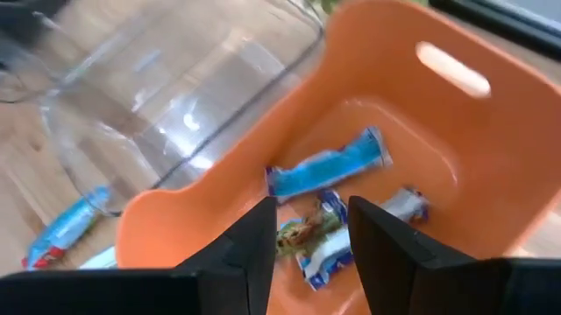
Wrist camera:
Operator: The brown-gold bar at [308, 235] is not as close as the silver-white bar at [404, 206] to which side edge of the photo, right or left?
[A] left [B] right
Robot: [B] right
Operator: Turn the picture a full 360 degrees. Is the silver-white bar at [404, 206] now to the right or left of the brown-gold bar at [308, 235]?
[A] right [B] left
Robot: [A] right
